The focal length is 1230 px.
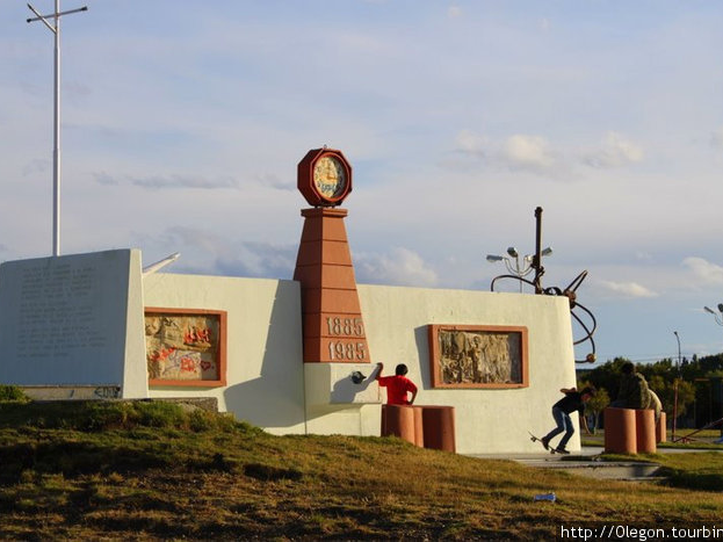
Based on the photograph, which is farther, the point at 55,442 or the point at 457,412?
the point at 457,412

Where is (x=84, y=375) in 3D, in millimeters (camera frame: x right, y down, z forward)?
(-4665, 1757, 20657)

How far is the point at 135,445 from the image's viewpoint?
16100mm

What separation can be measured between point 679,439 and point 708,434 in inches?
542

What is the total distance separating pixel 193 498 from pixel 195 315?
8.48 meters

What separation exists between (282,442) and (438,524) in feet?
15.2

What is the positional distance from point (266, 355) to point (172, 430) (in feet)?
22.3

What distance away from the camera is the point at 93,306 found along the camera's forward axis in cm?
2083

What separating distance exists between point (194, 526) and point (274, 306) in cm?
1082

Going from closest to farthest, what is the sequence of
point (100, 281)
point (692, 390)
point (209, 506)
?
point (209, 506)
point (100, 281)
point (692, 390)

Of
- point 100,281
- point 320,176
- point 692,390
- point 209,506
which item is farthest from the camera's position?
point 692,390

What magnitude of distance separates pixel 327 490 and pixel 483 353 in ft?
42.0

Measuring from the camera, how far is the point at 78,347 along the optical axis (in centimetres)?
2083

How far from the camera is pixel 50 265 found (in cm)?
2142

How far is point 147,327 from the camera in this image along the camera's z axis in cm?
2182

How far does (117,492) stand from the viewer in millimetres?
14545

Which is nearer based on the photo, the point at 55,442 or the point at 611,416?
the point at 55,442

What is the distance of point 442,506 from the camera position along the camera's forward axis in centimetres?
1419

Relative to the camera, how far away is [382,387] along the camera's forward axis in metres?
24.7

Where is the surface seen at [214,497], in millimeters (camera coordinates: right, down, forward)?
(-1731, 2658, 14432)

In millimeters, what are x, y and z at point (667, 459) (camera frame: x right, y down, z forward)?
(5827, 3576, 23394)

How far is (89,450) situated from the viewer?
15.9 meters
